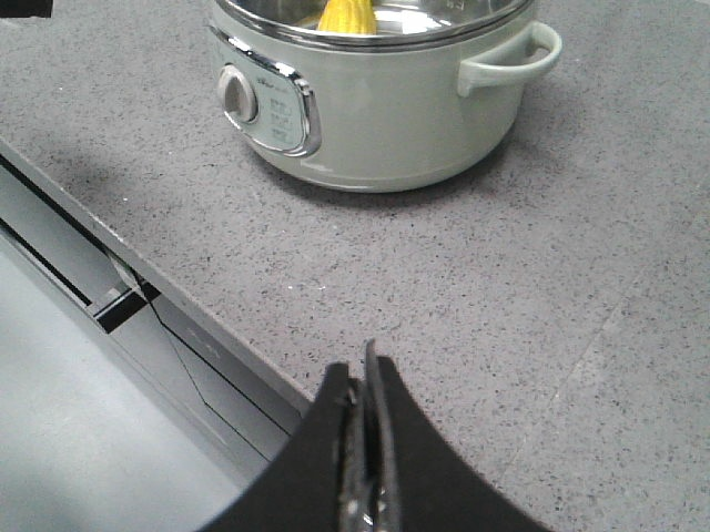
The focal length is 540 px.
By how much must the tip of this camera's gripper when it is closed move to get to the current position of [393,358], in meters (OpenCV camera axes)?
(0.023, 0.034, 0.224)

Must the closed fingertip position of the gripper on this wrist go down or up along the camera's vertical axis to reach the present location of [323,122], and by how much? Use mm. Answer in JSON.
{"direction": "up", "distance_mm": 117}

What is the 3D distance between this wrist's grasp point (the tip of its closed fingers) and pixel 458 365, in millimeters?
233

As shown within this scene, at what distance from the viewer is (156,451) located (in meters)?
1.15

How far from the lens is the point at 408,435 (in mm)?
83

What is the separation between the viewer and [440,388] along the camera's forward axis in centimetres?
32.8

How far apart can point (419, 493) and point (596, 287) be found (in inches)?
13.51

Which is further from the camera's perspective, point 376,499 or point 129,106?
point 129,106

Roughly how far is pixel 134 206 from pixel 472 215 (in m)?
0.26

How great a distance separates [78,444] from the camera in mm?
1163

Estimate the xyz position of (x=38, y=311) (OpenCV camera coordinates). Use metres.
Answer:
(-0.782, 0.147, 1.375)

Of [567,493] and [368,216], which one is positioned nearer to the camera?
[567,493]

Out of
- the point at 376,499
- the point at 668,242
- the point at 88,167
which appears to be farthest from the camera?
the point at 88,167

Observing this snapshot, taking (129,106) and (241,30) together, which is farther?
(129,106)

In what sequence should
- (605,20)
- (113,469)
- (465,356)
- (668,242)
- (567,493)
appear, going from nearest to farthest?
(567,493) < (465,356) < (668,242) < (605,20) < (113,469)

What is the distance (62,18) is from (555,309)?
604mm

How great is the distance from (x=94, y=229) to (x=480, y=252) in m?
0.30

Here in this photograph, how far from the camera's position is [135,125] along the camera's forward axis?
1.615 ft

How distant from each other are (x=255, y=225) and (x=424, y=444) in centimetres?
34.7

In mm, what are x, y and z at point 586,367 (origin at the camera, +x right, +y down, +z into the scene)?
(143, 70, 336)

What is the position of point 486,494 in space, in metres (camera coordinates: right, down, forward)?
(0.017, 0.030, 0.068)

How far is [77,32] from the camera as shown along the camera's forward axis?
597mm

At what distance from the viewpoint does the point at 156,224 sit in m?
0.42

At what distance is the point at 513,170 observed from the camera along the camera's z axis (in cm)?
44.9

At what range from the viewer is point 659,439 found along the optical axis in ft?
1.01

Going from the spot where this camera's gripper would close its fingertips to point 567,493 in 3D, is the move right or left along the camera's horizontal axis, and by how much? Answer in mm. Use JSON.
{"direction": "right", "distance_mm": 110}

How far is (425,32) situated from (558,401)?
229 mm
